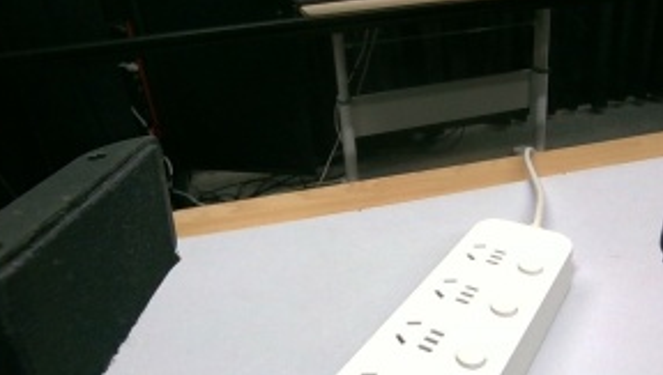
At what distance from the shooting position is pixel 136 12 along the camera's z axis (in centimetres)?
198.4

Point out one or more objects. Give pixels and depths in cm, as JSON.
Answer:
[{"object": "strip", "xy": [456, 343], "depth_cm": 25.5}]

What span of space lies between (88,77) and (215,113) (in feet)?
2.746

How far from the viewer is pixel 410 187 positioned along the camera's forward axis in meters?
0.529

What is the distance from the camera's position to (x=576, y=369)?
26.4cm

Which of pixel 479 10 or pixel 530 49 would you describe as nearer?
pixel 479 10

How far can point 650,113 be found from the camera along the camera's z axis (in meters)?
2.489

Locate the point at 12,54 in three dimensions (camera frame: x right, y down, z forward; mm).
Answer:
(-643, -272, 1067)

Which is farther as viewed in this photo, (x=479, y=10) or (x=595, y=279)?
(x=479, y=10)

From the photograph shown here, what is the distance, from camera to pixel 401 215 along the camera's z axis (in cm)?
44.4

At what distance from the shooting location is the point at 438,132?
2566 millimetres

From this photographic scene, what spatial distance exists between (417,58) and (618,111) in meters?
1.188

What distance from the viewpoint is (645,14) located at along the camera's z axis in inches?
95.04

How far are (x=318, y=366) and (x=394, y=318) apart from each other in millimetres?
54

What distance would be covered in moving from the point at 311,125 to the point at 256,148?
28.4cm

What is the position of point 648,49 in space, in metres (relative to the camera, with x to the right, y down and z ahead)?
(1.686, -0.737, 2.485)

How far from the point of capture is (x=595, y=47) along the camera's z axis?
2475mm
